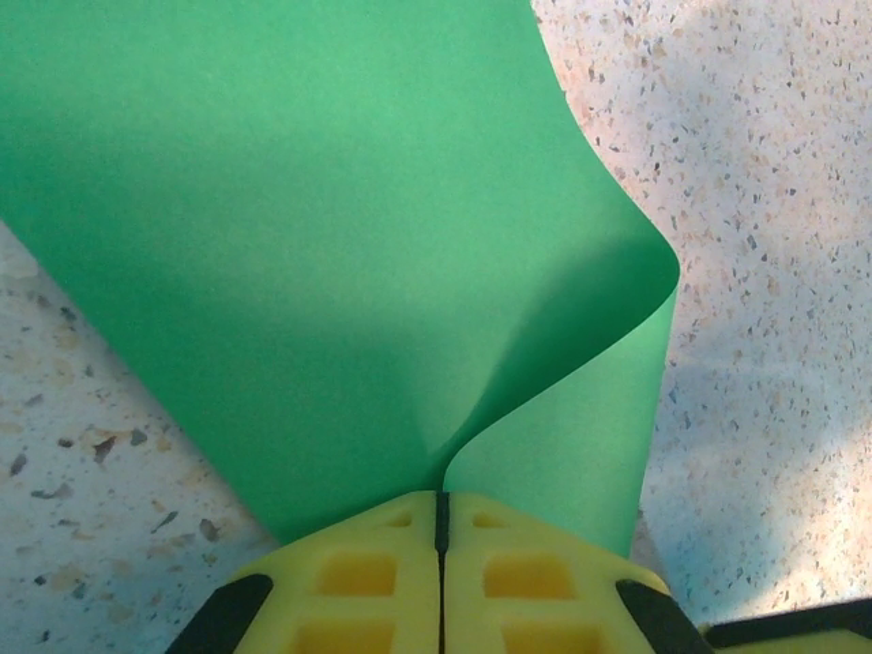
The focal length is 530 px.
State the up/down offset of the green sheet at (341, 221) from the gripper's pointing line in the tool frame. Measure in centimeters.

up: 4.9

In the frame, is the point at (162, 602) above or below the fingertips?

below

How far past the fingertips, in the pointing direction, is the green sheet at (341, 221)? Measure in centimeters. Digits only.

1.6

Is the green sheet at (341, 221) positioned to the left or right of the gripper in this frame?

left

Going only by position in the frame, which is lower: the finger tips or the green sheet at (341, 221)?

the finger tips

